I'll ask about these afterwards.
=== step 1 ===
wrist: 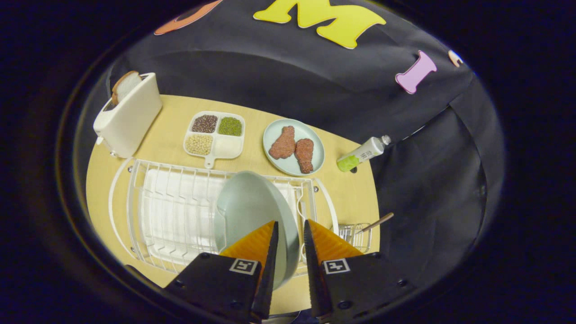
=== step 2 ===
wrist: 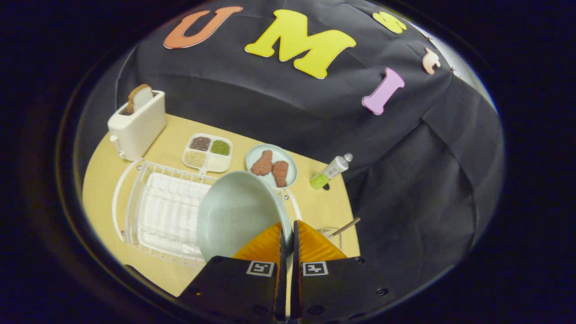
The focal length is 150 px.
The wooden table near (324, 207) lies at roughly 54.7 centimeters from the camera.
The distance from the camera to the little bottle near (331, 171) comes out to 51.7 centimeters.
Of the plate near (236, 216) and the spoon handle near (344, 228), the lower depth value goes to the plate.
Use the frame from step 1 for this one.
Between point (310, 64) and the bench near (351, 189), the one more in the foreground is point (310, 64).
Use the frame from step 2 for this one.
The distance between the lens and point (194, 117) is 53.0 centimeters.
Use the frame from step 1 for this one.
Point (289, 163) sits 42.5 centimeters from the camera.
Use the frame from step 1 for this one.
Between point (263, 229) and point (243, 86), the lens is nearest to point (263, 229).
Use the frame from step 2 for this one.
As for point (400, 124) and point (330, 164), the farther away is point (400, 124).
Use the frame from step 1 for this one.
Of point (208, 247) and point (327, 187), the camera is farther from point (327, 187).
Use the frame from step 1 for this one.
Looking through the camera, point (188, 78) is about 31.9 centimeters away.
